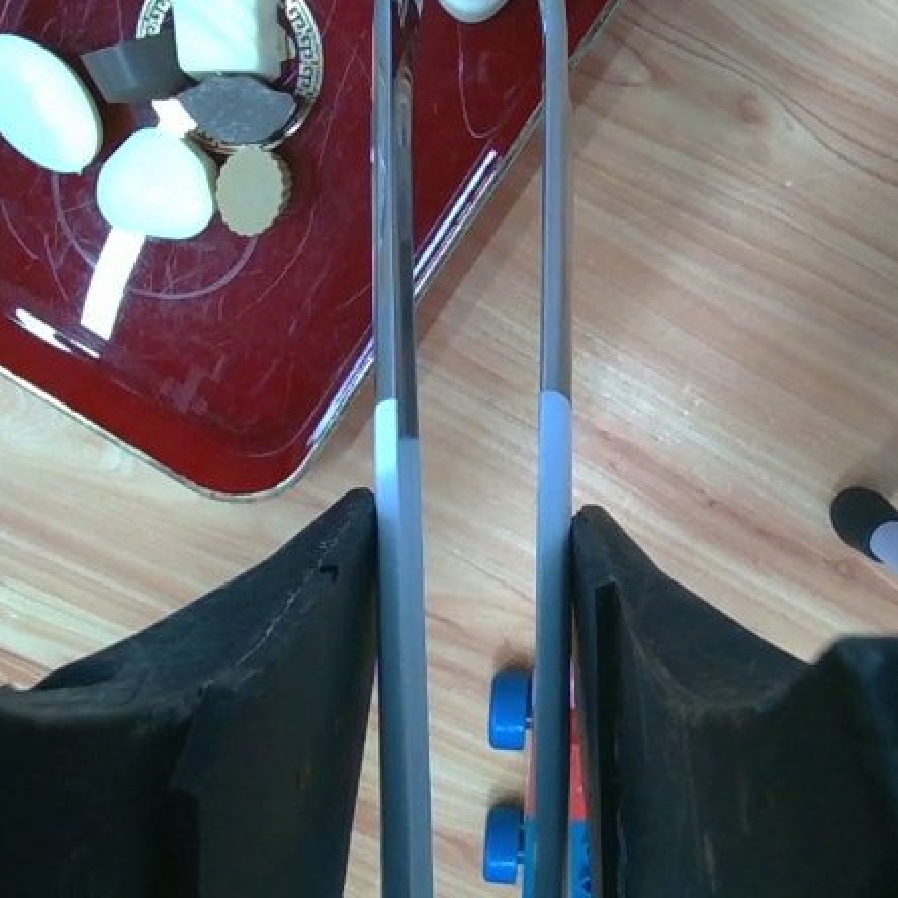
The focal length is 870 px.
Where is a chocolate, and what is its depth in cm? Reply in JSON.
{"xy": [134, 67], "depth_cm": 24.0}
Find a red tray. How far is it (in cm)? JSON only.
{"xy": [217, 381], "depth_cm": 28.9}
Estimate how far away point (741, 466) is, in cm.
29.5
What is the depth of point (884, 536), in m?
0.269
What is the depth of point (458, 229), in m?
0.256
